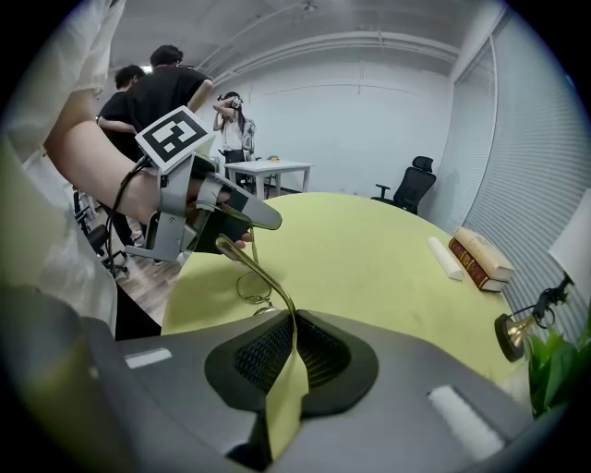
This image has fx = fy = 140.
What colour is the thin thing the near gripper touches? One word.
Gold
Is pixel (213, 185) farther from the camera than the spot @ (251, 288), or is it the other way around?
spot @ (251, 288)
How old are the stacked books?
Can't tell from the photo.
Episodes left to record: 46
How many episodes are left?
46 episodes
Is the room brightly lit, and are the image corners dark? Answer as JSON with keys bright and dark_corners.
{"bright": true, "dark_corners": true}
